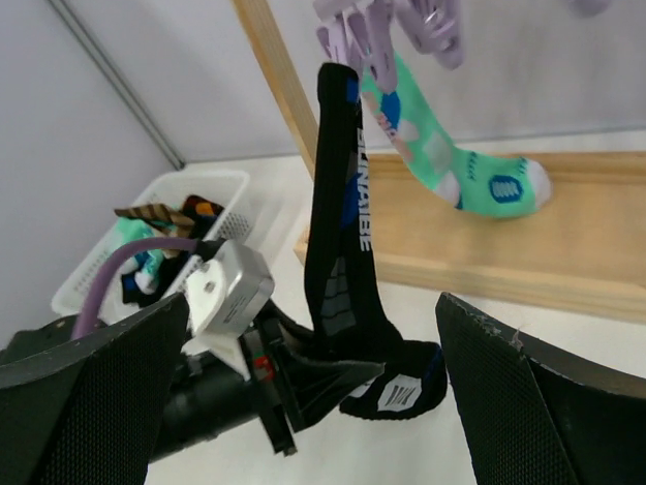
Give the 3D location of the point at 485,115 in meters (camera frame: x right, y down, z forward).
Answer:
(0.293, -0.230, 0.731)

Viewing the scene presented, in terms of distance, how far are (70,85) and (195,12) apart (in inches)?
13.37

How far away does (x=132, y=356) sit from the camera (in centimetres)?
10.4

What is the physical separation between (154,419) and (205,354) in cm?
14.9

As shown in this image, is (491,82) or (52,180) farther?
(52,180)

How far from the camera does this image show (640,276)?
474 millimetres

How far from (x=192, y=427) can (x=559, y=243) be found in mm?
505

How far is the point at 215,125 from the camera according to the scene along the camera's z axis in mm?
982

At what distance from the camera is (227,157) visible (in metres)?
1.054

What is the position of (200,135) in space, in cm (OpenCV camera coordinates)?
(-31.3, -27.1, 102.7)

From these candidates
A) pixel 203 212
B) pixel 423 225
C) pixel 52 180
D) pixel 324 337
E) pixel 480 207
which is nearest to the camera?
pixel 324 337

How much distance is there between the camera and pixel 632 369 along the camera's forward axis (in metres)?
0.418

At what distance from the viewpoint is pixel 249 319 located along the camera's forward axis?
0.224 meters

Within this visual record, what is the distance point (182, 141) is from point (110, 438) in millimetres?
1072

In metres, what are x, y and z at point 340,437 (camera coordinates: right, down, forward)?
(0.021, 0.230, 0.474)

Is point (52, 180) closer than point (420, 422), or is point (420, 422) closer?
point (420, 422)

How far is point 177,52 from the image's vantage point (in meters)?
0.851

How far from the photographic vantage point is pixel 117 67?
0.943 m

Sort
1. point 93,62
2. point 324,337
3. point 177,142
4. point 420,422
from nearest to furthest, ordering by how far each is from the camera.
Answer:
point 324,337 < point 420,422 < point 93,62 < point 177,142

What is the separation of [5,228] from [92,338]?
87.9 centimetres

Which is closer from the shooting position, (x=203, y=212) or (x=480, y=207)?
(x=480, y=207)

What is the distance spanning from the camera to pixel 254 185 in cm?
90.1
